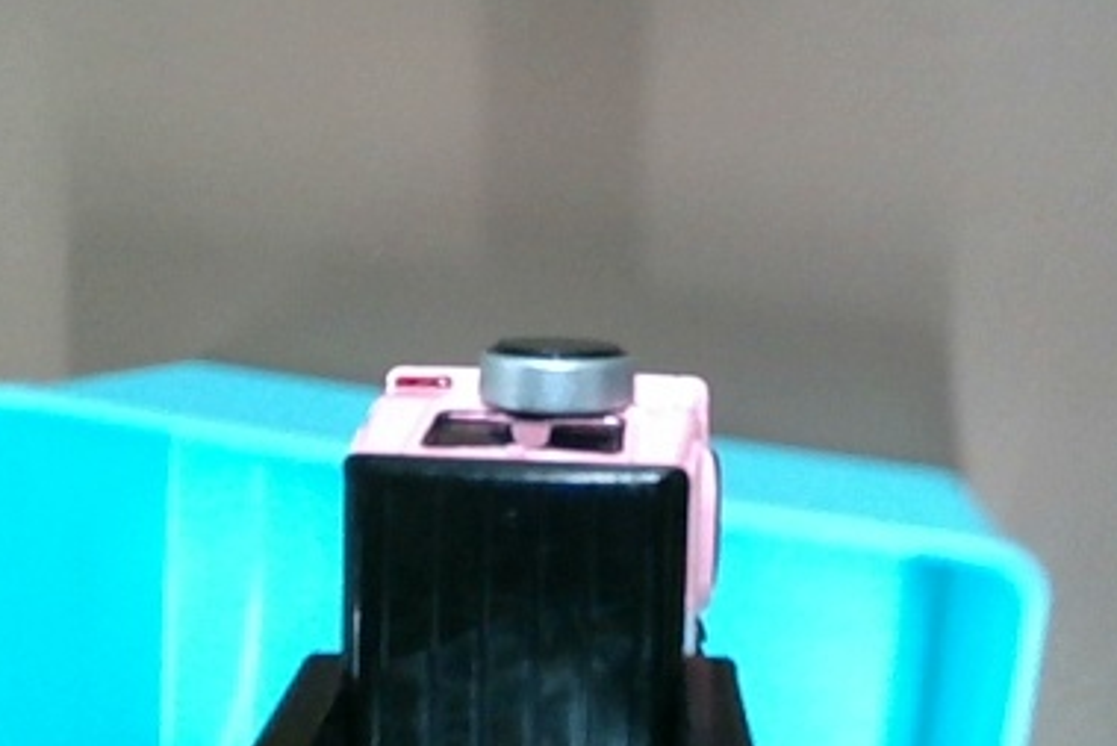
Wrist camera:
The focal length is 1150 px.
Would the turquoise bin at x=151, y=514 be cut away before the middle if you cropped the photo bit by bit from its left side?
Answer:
yes
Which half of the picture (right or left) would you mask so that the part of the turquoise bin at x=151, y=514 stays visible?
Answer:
right
